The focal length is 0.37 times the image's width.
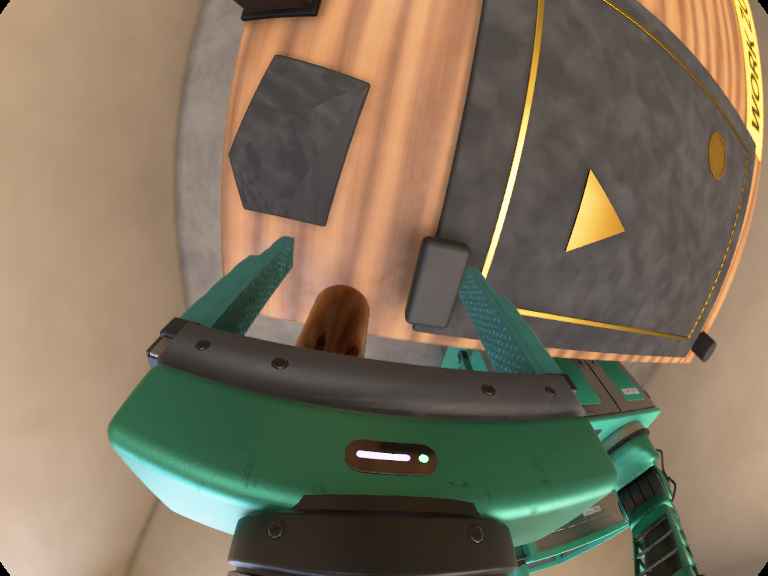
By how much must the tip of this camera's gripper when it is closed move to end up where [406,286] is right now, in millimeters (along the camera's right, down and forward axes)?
(30, 14, 124)

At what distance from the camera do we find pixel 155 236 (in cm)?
90.3

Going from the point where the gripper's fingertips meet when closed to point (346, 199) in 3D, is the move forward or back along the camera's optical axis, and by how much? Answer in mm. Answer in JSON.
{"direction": "forward", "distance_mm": 80}

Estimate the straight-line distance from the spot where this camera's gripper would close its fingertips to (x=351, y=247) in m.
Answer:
0.11

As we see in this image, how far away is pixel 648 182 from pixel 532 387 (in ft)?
1.27

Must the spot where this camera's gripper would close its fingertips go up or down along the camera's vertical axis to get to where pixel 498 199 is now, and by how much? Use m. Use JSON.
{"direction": "up", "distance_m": 0.077}

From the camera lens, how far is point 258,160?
0.26 meters

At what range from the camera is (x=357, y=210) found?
293mm

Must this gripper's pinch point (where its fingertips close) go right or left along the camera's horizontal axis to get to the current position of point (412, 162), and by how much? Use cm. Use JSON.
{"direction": "right", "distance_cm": 3.2}

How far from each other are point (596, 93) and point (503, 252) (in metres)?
0.23

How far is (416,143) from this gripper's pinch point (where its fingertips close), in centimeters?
14.5

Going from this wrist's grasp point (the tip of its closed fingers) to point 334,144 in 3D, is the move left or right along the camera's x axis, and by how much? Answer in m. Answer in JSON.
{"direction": "left", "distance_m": 0.046}

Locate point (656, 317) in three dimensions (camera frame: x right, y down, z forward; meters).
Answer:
(0.480, 0.052, 0.335)

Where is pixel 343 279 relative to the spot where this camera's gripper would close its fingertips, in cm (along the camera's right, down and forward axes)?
(-4.4, 0.6, 12.2)

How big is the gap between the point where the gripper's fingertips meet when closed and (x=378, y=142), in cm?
14.1

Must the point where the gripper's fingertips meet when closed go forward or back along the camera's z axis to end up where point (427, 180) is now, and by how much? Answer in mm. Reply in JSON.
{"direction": "forward", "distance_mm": 70}

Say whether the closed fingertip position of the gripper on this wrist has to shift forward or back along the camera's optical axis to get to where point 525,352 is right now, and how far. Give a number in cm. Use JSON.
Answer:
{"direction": "back", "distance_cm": 9.2}

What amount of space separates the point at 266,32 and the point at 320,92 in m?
0.11

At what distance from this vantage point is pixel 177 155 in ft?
2.97

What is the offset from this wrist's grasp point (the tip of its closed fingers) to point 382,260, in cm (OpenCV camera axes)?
(0.2, -1.5, 11.1)
